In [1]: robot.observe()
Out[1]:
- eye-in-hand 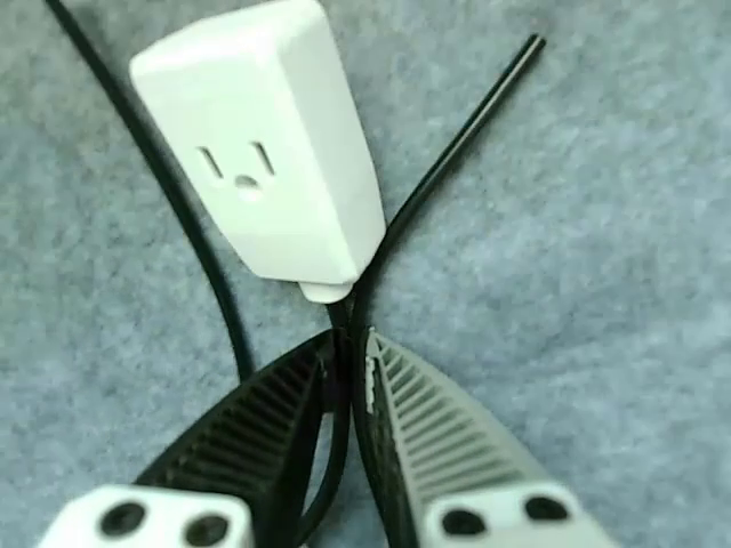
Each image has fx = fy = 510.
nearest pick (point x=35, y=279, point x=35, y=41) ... point x=35, y=41
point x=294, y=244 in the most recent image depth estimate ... 10.4 centimeters
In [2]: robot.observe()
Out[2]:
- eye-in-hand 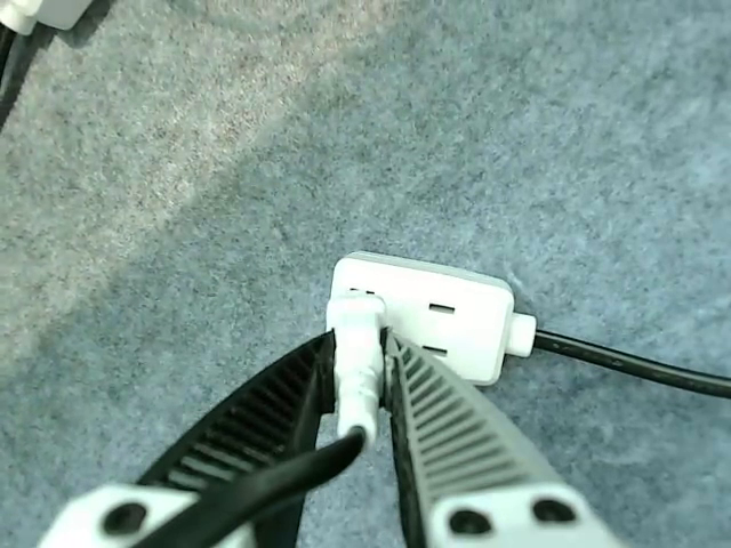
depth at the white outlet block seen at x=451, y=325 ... 16.1 centimeters
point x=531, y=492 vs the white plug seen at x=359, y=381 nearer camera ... point x=531, y=492
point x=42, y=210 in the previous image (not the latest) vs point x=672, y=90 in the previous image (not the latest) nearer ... point x=672, y=90 in the previous image (not the latest)
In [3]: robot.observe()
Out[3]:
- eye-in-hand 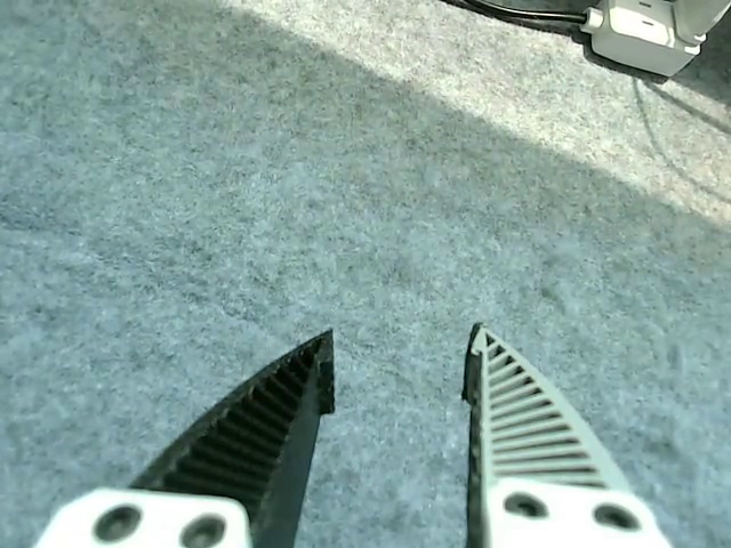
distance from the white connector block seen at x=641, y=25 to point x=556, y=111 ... 5.8 centimeters
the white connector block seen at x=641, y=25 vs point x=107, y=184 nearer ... point x=107, y=184
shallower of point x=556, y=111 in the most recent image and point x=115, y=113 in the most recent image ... point x=115, y=113 in the most recent image
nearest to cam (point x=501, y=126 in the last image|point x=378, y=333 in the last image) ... point x=378, y=333 in the last image
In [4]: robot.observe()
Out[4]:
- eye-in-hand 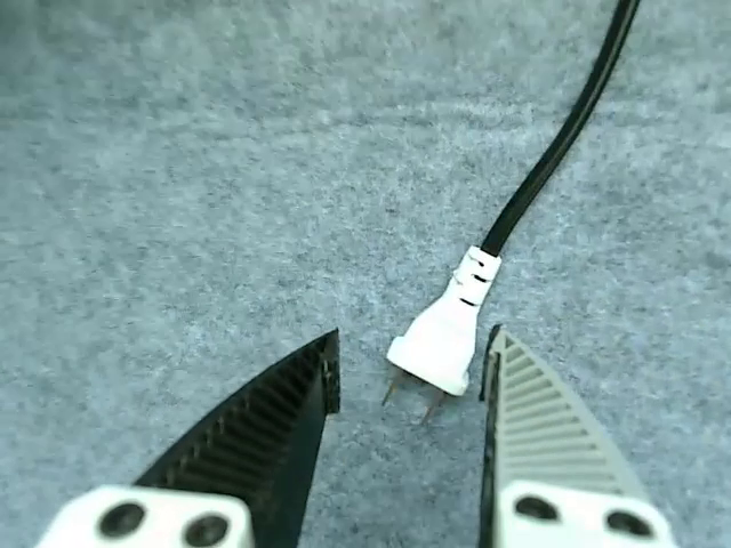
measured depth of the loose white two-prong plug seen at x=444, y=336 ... 17.4 centimeters
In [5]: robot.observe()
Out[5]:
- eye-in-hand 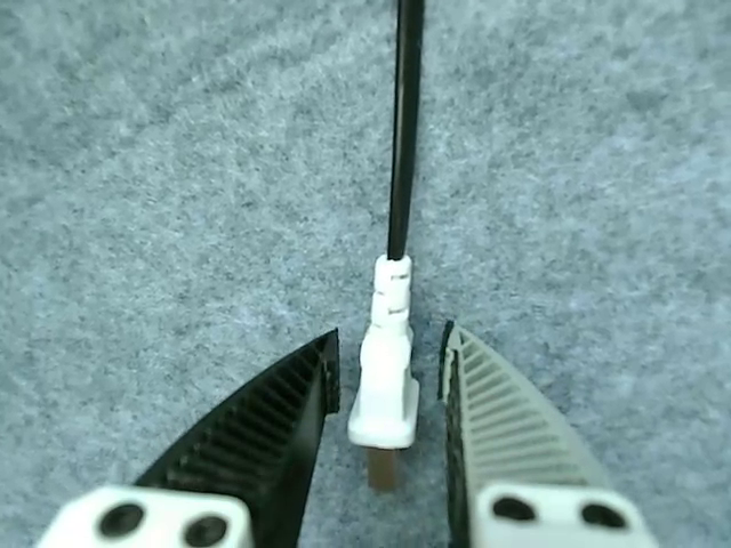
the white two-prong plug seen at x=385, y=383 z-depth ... 13.9 centimeters
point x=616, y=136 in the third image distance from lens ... 24.3 centimeters
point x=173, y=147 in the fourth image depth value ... 20.4 centimeters
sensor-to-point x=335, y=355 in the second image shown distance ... 13.2 centimeters
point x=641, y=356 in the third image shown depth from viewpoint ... 20.8 centimeters
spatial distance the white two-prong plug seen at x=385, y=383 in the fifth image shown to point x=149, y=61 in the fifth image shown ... 11.3 centimeters
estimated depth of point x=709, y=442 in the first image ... 11.4 centimeters
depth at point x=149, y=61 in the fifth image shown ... 14.8 centimeters
